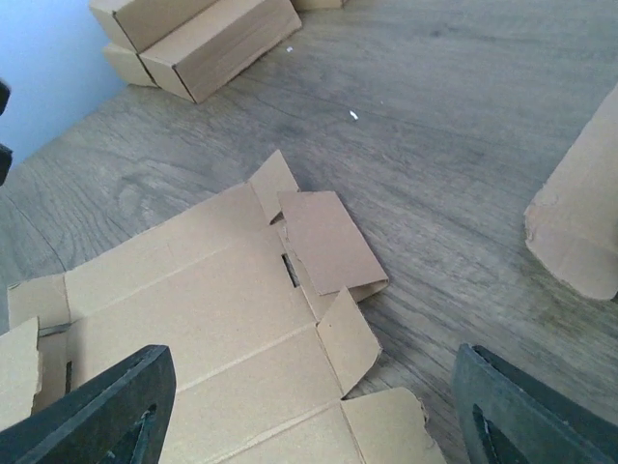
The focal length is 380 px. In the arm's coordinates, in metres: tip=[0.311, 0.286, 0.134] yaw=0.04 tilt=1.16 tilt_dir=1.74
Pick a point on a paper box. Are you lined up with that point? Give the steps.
Paper box: pixel (238, 282)
Going straight down, the gripper lands at: (381, 455)
Gap right in the picture ≈ -0.090 m
Gap up in the picture ≈ 0.114 m
Picture right, in the arm's axes = (cos(yaw), sin(yaw)) = (cos(0.04), sin(0.04)) = (0.999, 0.040)
Picture up, in the arm's axes = (-sin(yaw), cos(yaw)) = (-0.040, 0.999)
Move = gap right · picture right + gap up · picture up = -0.090 · (0.999, 0.040) + 0.114 · (-0.040, 0.999) = (-0.094, 0.110) m
New position = tip + move = (0.311, 0.286) + (-0.094, 0.110) = (0.217, 0.396) m
Length of the move = √((-0.094)² + 0.110²) = 0.145 m
Lined up (within 0.02 m)? 0.145 ≥ 0.02, so no
